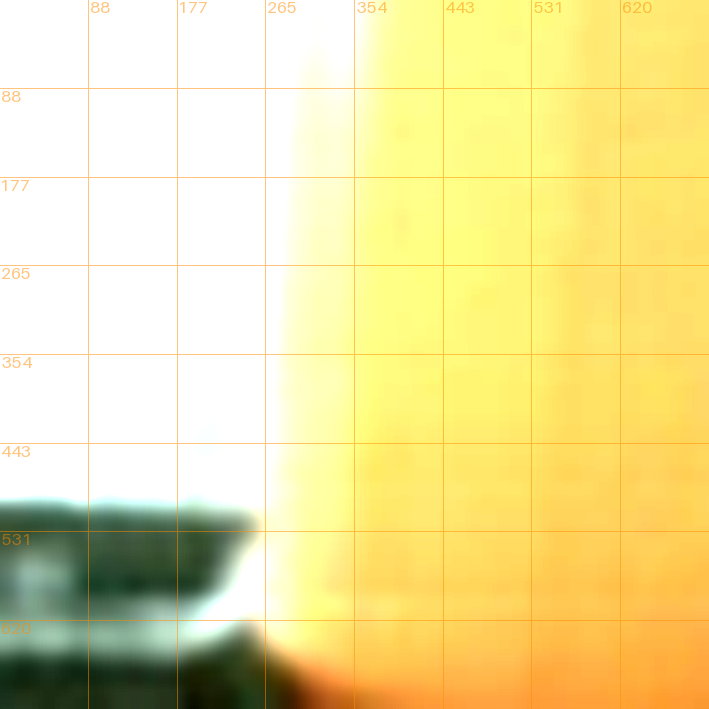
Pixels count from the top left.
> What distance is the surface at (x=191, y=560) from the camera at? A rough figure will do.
7 cm.
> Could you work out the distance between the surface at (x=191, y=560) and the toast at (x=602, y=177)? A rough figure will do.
2 cm.
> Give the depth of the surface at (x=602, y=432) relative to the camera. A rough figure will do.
6 cm.
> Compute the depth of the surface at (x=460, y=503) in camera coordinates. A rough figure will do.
6 cm.
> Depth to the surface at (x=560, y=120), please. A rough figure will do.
5 cm.
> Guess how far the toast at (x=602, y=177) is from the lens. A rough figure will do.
5 cm.
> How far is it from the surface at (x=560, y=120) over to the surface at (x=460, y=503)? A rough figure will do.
1 cm.
